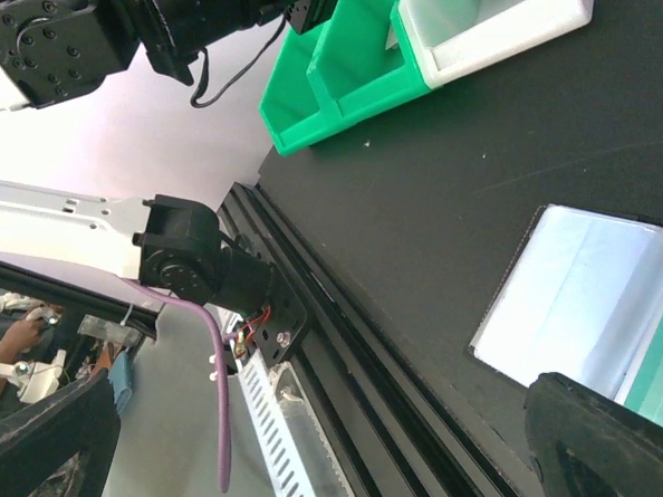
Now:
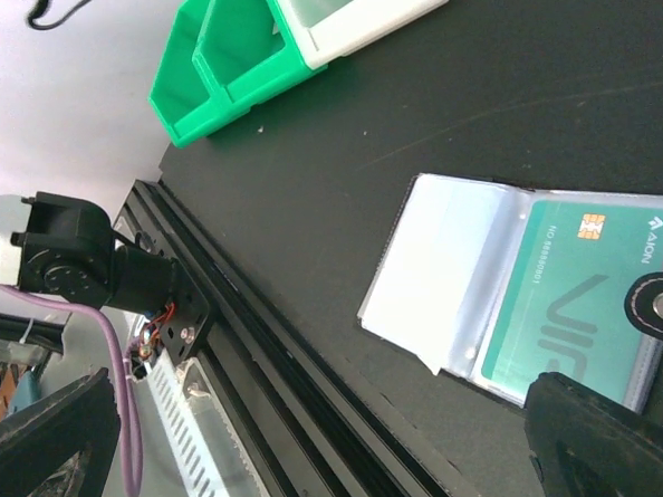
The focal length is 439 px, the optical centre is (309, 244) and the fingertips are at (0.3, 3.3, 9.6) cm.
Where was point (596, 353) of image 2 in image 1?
out of view
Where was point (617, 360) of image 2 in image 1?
out of view
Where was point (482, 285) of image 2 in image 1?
[622, 329]
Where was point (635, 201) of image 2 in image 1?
out of view
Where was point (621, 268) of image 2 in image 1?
out of view
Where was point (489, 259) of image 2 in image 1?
[631, 303]
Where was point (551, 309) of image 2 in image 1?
out of view
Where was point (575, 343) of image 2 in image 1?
out of view
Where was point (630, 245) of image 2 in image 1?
out of view
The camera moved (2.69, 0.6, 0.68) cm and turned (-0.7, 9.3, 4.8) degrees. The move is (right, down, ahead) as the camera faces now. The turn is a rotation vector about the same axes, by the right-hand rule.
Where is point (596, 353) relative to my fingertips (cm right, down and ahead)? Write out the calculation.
In image 1: out of view, so can't triangulate
Estimated depth: about 16.6 cm
Right of the camera: about 11.0 cm
Down from the camera: about 4.2 cm
From the fingertips = (right, down, depth) - fingertips = (11.0, 4.2, 16.6) - (0.3, 3.3, 9.6) = (10.7, 0.9, 7.0) cm
Between the fingers? no
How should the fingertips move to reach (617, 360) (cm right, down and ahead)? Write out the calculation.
In image 1: out of view, so can't triangulate
Estimated depth: about 16.0 cm
Right of the camera: about 11.4 cm
Down from the camera: about 4.3 cm
From the fingertips = (right, down, depth) - fingertips = (11.4, 4.3, 16.0) - (0.3, 3.3, 9.6) = (11.1, 1.0, 6.4) cm
Between the fingers? no
